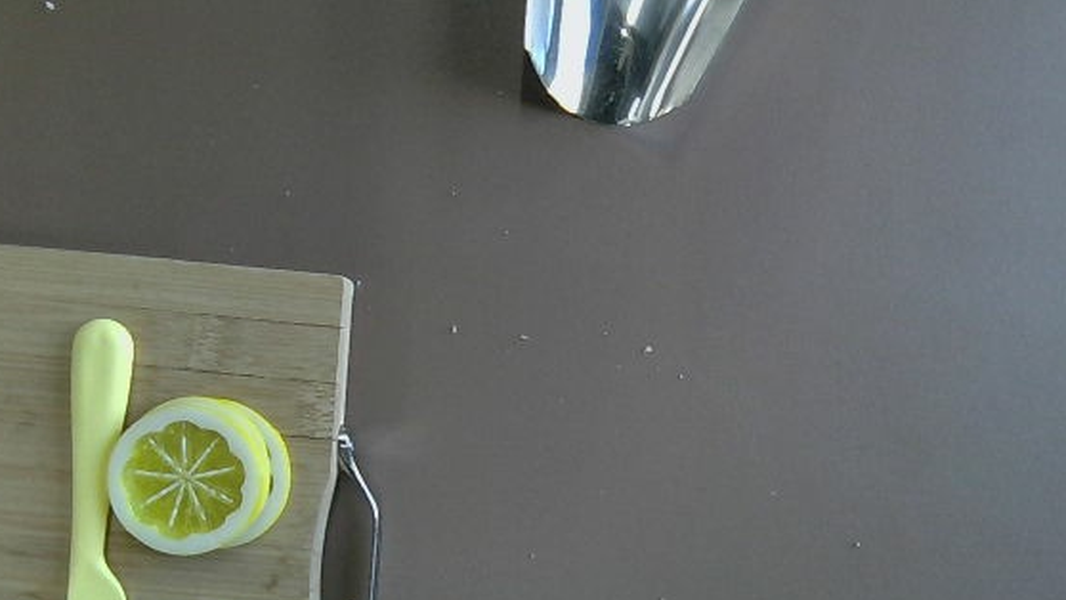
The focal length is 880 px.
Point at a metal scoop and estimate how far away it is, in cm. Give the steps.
Location: (631, 20)
Endpoints: (524, 39), (723, 39)
Apparent span = 723 - 524 = 199 px
Actual span ≈ 7.7 cm
Depth = focal length · actual span / apparent span = 880 · 7.7 / 199 = 34.1 cm
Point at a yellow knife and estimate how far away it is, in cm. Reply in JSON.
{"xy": [94, 526], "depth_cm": 34.1}
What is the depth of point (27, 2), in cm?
35.1
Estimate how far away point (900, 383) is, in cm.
37.1
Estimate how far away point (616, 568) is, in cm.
37.3
